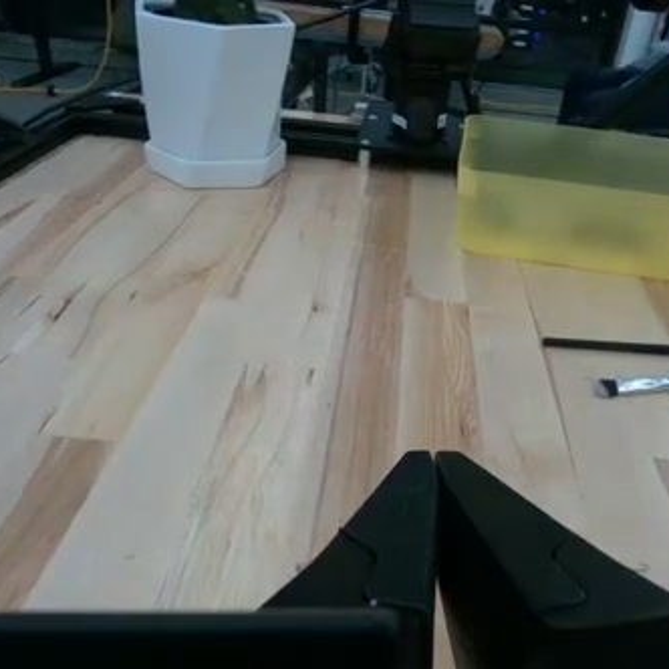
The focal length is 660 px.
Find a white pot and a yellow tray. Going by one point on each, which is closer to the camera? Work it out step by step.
White pot: at (216, 91), depth ≈ 54.6 cm
Yellow tray: at (617, 192), depth ≈ 47.7 cm
Depths: 47.7 < 54.6
Closer: yellow tray
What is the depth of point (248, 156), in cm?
59.6
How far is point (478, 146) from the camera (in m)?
0.621
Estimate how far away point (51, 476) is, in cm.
29.0
